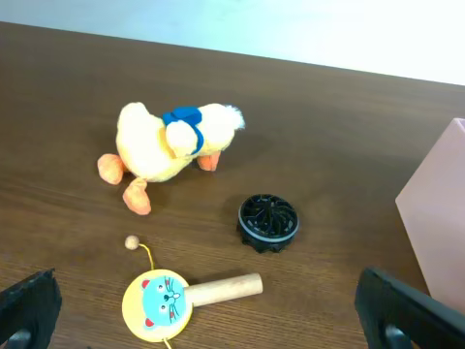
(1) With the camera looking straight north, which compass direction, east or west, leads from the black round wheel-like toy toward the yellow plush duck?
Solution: west
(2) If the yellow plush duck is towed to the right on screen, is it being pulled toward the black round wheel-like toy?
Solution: yes
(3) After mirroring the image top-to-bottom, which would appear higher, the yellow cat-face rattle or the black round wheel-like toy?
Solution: the yellow cat-face rattle
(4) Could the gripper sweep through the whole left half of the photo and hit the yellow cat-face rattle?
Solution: yes
